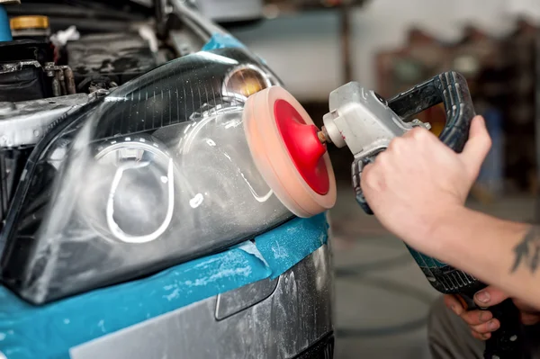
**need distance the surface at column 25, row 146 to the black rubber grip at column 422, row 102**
504mm

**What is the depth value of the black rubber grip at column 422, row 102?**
1045mm

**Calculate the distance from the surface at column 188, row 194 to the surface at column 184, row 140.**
71mm

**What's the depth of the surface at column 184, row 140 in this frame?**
989mm

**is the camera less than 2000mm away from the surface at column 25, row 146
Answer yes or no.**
Yes

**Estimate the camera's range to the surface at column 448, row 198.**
902mm

